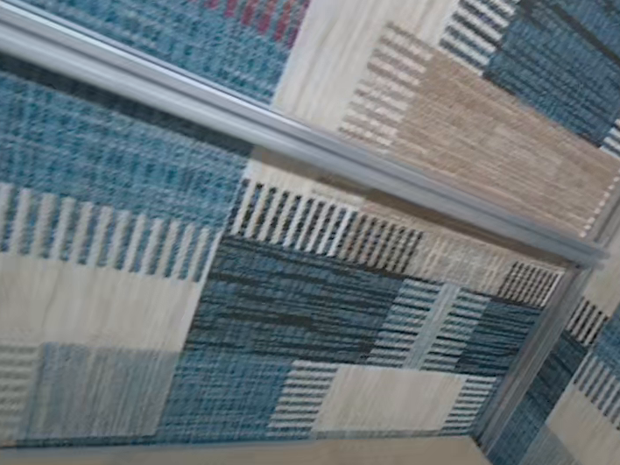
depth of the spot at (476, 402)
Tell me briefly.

It's roughly 0.969m from the lens.

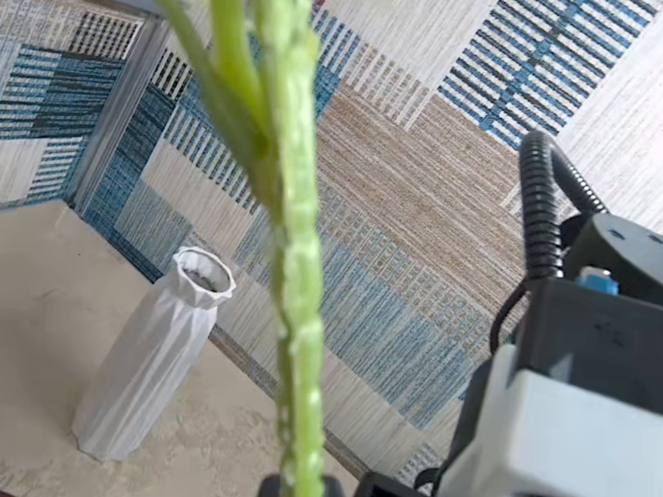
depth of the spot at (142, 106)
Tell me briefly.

It's roughly 0.853m from the lens.

